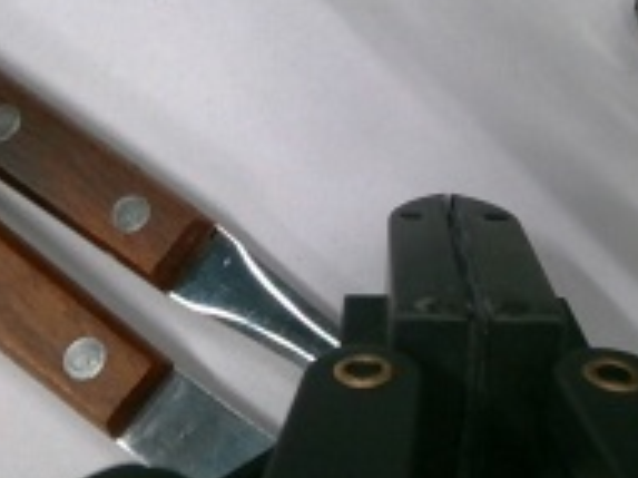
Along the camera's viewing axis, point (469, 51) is 120 mm out.
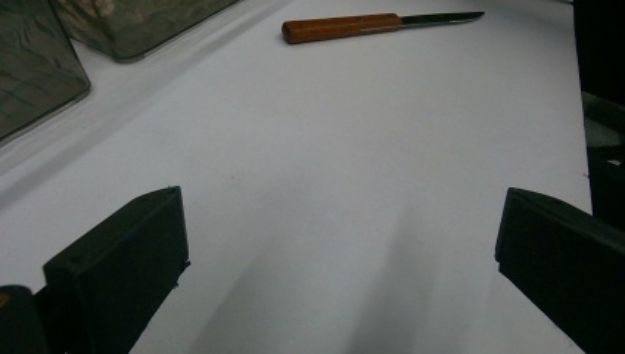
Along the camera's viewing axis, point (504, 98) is 224 mm out.
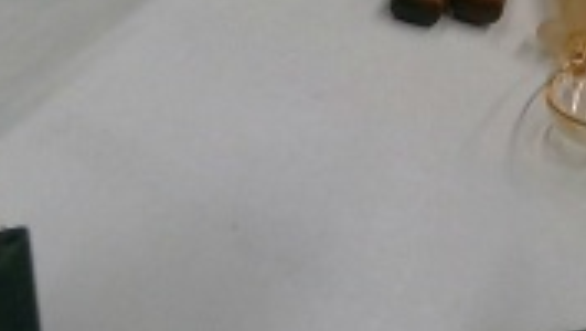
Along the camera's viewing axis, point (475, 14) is 228 mm out.
